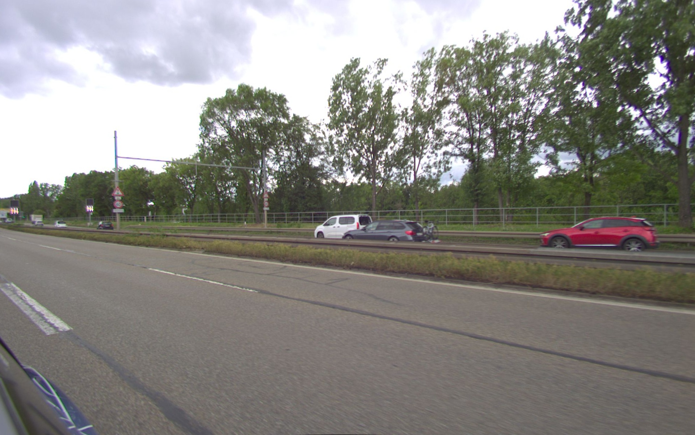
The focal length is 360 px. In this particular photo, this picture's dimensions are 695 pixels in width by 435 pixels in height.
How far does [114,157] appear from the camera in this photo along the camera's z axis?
1089 inches

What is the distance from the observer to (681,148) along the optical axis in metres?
17.0

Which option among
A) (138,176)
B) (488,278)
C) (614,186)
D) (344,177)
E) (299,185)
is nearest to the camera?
(488,278)

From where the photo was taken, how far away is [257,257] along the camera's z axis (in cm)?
1378

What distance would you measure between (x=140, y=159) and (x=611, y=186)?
35048mm

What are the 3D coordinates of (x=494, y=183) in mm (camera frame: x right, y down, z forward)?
(12036, -2506, 28466)

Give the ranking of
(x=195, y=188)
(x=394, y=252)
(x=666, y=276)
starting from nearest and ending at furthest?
(x=666, y=276), (x=394, y=252), (x=195, y=188)

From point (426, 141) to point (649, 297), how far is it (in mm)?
28180

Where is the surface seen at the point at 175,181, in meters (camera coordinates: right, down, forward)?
(-29.43, -5.91, 63.59)

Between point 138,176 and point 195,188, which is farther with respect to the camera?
point 138,176

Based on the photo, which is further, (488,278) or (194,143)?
(194,143)

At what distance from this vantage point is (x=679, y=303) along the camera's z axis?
598 centimetres

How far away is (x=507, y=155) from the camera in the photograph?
27.9m

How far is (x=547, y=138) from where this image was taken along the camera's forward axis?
82.1 ft

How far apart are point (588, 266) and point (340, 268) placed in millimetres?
6109

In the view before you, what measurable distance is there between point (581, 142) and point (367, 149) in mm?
17436

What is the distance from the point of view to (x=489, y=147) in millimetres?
28658

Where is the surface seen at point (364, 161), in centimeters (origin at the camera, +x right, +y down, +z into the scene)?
(238, -558, 3817)

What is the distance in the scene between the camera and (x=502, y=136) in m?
28.6

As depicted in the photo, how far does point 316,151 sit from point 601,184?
26602mm

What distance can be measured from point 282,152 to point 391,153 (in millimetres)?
17154

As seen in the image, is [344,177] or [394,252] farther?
[344,177]

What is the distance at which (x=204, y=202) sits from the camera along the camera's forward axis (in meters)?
58.6
